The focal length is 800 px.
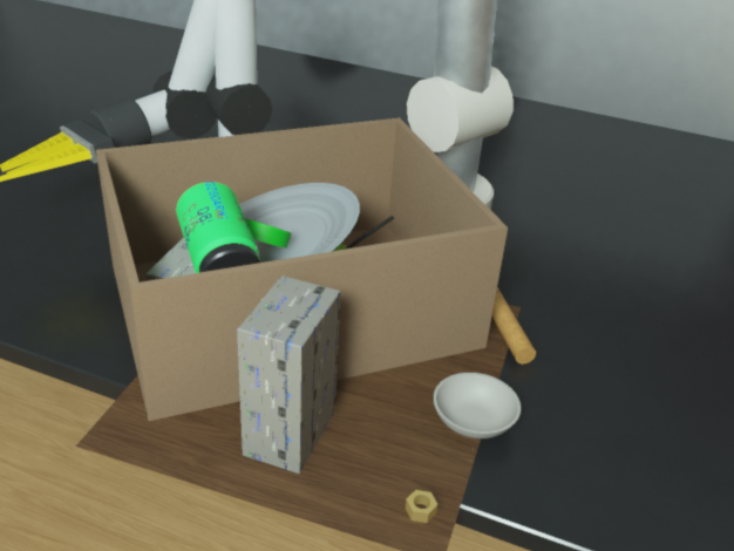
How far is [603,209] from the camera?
1.27 metres

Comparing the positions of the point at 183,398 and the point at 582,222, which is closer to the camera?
the point at 183,398

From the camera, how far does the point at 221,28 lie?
1012 millimetres

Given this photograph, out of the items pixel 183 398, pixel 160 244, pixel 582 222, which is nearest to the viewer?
pixel 183 398

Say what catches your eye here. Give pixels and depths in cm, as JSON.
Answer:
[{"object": "bowl", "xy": [476, 405], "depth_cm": 88.2}, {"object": "nut", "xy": [425, 501], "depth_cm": 76.6}, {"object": "box", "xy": [289, 372], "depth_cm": 72.1}]

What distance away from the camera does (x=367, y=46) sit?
5.615ft

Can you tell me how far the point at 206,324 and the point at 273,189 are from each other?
32.9cm

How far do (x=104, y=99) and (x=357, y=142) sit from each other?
66.1 cm

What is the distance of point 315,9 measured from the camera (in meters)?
1.71

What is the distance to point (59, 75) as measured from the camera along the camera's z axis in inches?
62.80

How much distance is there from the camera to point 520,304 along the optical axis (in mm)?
1050

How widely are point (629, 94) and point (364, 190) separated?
0.70 meters

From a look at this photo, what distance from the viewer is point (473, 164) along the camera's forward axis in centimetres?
118.3

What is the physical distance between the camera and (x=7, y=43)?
1.72m

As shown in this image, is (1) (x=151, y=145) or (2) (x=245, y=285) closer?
(2) (x=245, y=285)

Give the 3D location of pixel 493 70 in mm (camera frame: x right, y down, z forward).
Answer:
(181, -294, 1153)

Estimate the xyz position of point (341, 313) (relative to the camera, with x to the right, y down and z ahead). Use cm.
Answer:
(-2.7, 4.1, 85.5)

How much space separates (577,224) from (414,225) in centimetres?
29.3
